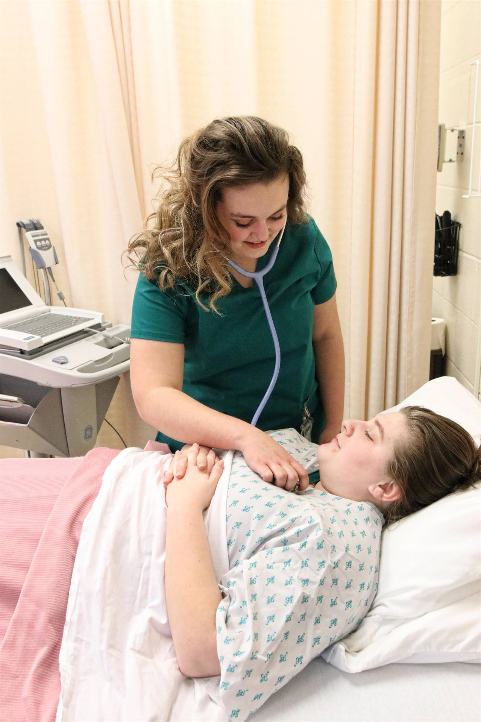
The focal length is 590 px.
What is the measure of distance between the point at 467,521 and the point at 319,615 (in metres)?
0.31

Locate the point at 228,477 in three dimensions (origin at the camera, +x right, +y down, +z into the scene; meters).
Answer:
(-0.02, 0.24, 1.19)

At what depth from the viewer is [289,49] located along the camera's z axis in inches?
85.7

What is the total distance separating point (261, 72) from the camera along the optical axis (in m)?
2.20

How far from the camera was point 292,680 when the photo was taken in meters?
1.00

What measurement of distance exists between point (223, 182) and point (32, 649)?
935 mm

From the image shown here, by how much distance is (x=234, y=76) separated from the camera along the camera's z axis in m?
2.20

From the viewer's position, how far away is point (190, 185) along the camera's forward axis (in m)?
1.25

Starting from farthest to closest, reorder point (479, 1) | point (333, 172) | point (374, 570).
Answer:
1. point (333, 172)
2. point (479, 1)
3. point (374, 570)

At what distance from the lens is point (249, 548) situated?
107cm

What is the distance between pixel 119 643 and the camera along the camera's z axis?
1.01 metres

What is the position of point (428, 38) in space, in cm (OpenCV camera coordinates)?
(64, -109, 198)

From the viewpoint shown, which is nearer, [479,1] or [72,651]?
[72,651]

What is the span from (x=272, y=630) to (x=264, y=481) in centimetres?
30

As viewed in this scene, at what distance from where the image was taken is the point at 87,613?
1.03m

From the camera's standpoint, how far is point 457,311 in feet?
7.49

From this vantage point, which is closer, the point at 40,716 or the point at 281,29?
the point at 40,716

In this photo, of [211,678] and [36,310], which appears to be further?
[36,310]

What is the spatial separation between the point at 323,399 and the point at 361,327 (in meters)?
0.61

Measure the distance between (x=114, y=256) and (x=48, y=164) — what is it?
47 cm

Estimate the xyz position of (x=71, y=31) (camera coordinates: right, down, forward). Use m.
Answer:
(-0.64, -1.24, 2.20)

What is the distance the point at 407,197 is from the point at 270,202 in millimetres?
1073

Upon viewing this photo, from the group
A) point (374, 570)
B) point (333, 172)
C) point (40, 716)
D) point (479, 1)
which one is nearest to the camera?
point (40, 716)
